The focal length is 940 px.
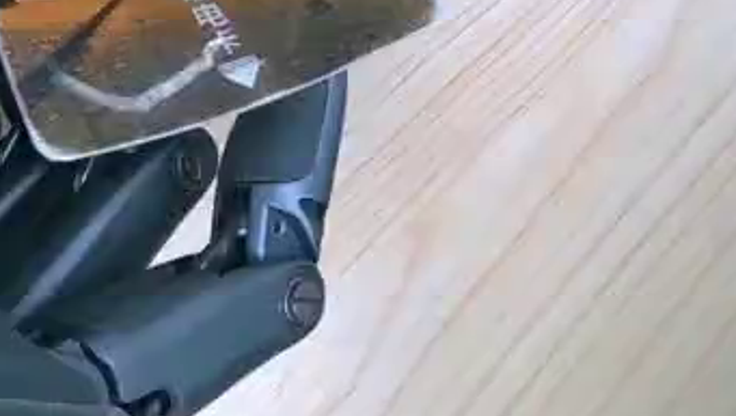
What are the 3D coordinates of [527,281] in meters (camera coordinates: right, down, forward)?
(0.035, 0.016, 0.222)

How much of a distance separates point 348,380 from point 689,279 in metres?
0.103

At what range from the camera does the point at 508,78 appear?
0.221 m

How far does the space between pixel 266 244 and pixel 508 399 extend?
0.103 m

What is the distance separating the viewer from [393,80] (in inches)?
8.02

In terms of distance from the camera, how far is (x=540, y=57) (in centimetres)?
22.7

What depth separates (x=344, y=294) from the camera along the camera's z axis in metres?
0.195

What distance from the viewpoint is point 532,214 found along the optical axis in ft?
0.734

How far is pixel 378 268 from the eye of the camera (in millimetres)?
200

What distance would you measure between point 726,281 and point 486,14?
9.9 centimetres

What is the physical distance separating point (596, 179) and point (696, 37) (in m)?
0.055

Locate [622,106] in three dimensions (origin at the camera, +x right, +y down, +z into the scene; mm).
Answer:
(63, -26, 241)

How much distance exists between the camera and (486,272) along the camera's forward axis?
21.6 cm

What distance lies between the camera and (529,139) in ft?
0.736

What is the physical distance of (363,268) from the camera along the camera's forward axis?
0.650 ft

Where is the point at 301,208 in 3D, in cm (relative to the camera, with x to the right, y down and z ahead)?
(-1.0, 0.0, 13.5)
